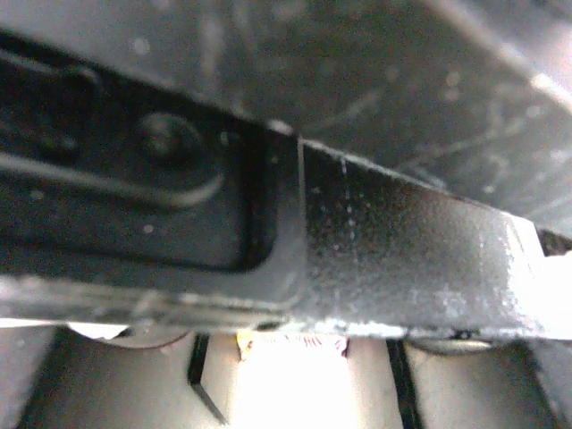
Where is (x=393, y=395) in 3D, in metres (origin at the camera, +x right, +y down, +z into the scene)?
(0.018, 0.031, 0.059)

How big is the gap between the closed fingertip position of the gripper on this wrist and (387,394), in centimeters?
9.1

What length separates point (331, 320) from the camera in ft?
0.10

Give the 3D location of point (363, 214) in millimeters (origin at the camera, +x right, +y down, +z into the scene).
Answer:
(8, 0, 39)

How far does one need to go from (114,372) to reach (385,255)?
3.5 centimetres

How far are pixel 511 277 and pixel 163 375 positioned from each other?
5.3 cm

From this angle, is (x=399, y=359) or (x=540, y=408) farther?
(x=399, y=359)

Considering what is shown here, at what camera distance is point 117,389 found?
1.69 inches

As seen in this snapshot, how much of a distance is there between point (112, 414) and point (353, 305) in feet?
0.11

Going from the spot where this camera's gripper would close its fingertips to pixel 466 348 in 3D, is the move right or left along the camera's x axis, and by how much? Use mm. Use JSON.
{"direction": "right", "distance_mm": 19}

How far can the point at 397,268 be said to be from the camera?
0.04m

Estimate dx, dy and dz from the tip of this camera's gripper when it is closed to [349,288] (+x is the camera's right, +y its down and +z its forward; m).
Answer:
(0.005, -0.012, -0.115)

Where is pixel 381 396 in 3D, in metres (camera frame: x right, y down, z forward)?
(0.016, 0.033, 0.063)

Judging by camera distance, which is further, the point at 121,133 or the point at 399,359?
the point at 399,359

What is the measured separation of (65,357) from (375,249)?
33 mm

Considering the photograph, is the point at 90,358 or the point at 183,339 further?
the point at 183,339

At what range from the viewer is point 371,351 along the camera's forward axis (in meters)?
0.07

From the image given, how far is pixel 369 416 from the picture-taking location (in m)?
0.08

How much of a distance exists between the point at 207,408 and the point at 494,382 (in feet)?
0.20

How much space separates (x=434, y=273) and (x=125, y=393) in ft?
0.14

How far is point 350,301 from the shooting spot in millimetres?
33

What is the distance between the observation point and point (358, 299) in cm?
3.4

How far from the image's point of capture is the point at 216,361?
79 millimetres

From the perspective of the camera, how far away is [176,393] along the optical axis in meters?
0.06
